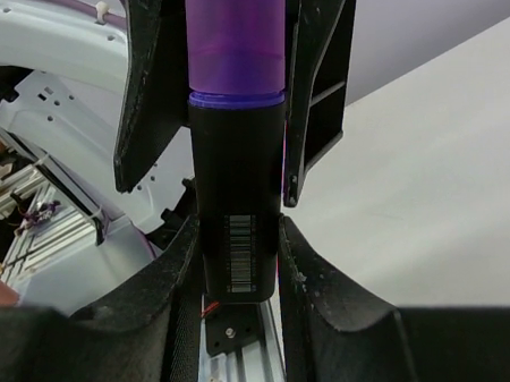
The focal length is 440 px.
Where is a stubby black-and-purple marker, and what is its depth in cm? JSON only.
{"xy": [235, 6], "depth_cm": 11.0}
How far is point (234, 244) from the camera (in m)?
0.142
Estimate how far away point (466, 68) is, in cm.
65.4
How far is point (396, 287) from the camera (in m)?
0.446
